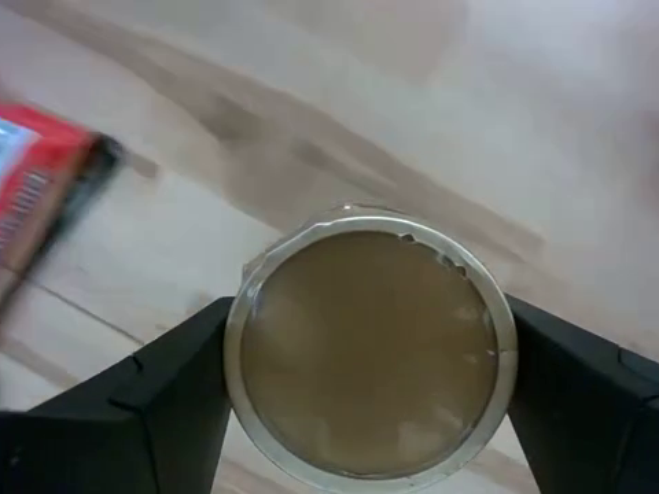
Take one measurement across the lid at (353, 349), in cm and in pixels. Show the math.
Real size: about 5.7 cm
Endpoints: (225, 349), (515, 349)
Apparent size = 515 - 225 = 290 px
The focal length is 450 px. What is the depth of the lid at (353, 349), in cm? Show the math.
Distance from the camera = focal length * real size / apparent size = 450 * 5.7 / 290 = 8.8 cm
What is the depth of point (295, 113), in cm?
21.1
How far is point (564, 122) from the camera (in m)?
0.20
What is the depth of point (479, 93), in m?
0.20
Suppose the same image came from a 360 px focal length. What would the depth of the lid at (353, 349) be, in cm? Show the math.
Distance from the camera = focal length * real size / apparent size = 360 * 5.7 / 290 = 7.1 cm
